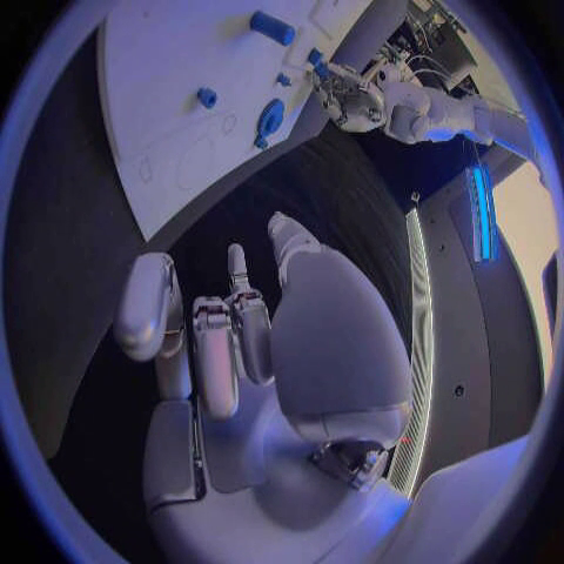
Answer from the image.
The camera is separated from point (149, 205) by 13.7 cm.
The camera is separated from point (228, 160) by 22.6 cm.
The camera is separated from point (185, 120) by 10.5 cm.
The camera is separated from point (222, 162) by 21.7 cm.
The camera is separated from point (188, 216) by 24.9 cm.
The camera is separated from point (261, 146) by 25.3 cm.
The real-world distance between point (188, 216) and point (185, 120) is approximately 16.4 cm.
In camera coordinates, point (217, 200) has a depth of 31.2 cm.
